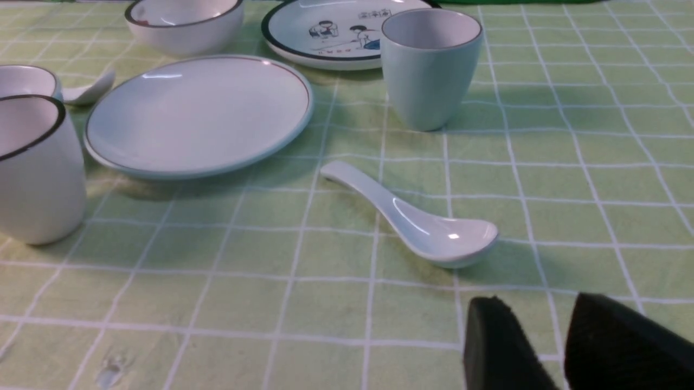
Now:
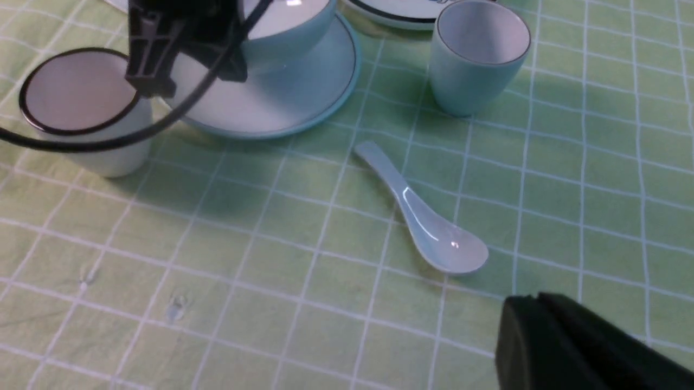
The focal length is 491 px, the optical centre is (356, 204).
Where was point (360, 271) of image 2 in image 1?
[348, 290]
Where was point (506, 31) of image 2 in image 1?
[456, 31]
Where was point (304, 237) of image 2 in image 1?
[274, 266]
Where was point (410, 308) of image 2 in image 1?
[419, 320]
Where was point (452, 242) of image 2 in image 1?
[450, 235]
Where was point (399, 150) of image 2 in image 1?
[371, 167]
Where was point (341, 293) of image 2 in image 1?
[328, 319]
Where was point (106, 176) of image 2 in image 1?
[32, 244]
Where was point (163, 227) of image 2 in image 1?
[98, 285]
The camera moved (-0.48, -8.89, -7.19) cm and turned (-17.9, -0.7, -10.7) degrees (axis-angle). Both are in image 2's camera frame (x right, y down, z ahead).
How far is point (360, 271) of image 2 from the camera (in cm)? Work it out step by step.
Match in image 1: (348, 290)
Lens distortion: small
Without the rotation = (348, 290) rotated by (17.9, 0.7, 10.7) degrees = (353, 134)
Disparity in y = 134 − 271 = -137 px
Pixels from centre = 134 − 204 = -70 px
Depth = (focal length × move down − pixels from centre × move ahead) ÷ disparity = (491 × (-8.89) − (-70) × (-7.19)) ÷ (-137) = (-4364.99 − 503.3) ÷ (-137) = -4868.29 ÷ (-137) = 35.5 cm
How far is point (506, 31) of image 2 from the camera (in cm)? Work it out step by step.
Match in image 1: (456, 31)
Lens distortion: small
Without the rotation = (456, 31) rotated by (17.9, 0.7, 10.7) degrees = (533, -142)
Disparity in y = -142 − 31 = -173 px
Pixels from centre = -142 − 204 = -346 px
Depth = (focal length × move down − pixels from centre × move ahead) ÷ disparity = (491 × (-8.89) − (-346) × (-7.19)) ÷ (-173) = (-4364.99 − 2487.74) ÷ (-173) = -6852.73 ÷ (-173) = 39.6 cm
